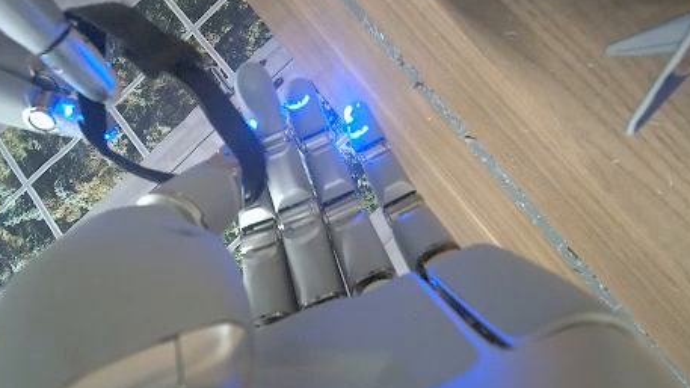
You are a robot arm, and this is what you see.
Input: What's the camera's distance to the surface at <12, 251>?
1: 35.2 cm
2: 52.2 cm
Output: 2
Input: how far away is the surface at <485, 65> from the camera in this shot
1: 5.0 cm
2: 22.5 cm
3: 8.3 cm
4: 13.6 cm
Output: 2
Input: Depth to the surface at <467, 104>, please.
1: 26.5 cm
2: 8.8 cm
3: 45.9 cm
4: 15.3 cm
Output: 1
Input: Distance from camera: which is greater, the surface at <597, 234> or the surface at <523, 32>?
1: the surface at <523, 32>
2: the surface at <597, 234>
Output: 2
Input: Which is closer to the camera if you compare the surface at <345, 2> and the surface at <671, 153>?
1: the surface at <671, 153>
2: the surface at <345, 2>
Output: 1
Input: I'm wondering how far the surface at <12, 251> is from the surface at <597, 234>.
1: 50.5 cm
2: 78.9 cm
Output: 2
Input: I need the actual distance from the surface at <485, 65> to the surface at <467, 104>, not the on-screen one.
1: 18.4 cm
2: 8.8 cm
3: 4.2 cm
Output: 3
